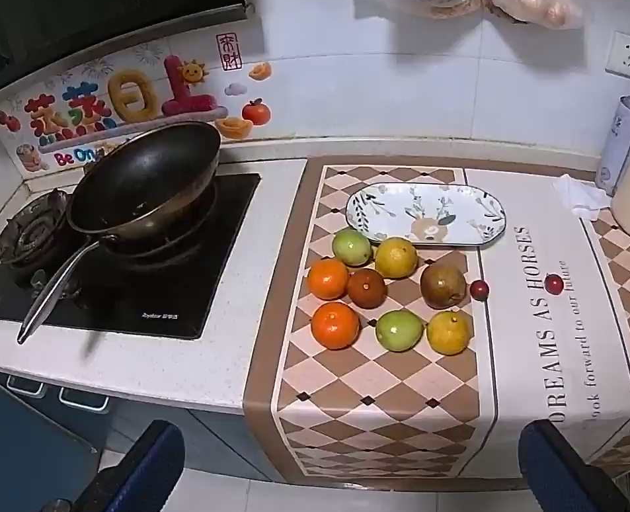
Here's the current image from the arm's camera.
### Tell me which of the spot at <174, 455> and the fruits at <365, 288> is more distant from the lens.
fruits at <365, 288>

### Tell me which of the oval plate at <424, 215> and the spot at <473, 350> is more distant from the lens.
oval plate at <424, 215>

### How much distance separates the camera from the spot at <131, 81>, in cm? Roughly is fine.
78

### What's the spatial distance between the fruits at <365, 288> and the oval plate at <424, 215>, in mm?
218

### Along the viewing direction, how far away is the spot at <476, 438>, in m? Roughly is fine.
0.49

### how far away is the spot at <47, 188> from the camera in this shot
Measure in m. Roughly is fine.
1.03

